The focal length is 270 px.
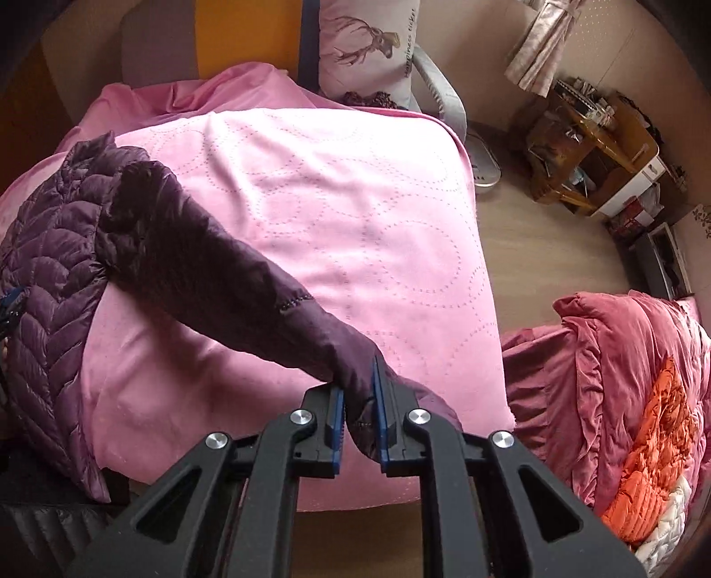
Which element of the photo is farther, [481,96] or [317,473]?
[481,96]

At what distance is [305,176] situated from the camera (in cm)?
32.5

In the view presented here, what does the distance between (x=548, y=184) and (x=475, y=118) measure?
546mm

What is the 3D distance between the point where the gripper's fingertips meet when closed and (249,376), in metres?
0.15

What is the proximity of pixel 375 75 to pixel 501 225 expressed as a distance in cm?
80.4

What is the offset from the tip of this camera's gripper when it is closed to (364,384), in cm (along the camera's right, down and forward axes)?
(0.3, -0.4, -3.1)

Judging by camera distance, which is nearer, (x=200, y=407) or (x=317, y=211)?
(x=200, y=407)

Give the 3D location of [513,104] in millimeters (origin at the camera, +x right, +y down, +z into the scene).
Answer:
(877, -1062, 1023)

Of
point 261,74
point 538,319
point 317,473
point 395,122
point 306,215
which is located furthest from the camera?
point 538,319

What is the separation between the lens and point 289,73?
69.1 centimetres

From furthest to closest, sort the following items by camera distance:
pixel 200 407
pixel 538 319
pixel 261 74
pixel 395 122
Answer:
pixel 538 319 → pixel 261 74 → pixel 395 122 → pixel 200 407

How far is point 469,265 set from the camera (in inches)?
12.05

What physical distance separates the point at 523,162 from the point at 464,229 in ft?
4.70

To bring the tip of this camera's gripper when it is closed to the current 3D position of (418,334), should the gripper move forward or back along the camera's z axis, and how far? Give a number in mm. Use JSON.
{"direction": "forward", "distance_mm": 139}

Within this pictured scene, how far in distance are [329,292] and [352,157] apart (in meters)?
0.20

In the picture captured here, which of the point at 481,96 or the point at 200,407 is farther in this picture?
the point at 481,96

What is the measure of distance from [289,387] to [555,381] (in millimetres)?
554

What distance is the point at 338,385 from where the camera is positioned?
100 mm

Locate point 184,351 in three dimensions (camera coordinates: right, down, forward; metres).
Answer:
(-0.171, 0.054, 0.232)

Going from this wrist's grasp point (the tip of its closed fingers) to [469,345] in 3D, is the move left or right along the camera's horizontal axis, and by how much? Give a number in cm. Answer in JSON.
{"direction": "right", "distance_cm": 12.3}

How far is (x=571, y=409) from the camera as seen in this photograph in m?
0.40

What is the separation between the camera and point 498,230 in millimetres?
1036

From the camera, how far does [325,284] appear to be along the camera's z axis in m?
0.28

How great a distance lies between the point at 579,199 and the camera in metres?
1.08

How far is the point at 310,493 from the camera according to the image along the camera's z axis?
0.710 feet

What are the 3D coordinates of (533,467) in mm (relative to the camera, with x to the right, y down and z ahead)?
(48, 45, 50)

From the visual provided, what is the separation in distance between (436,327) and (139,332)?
322mm
